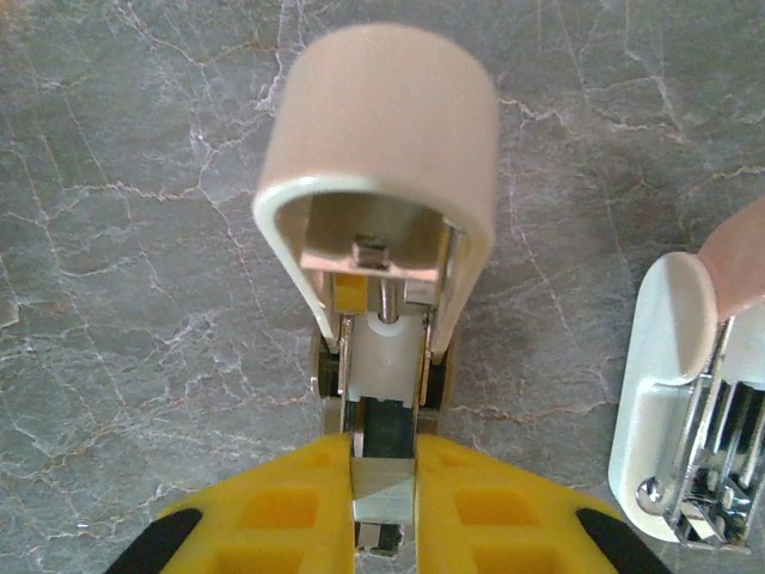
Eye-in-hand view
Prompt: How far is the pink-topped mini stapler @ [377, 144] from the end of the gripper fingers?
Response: 0.07 metres.

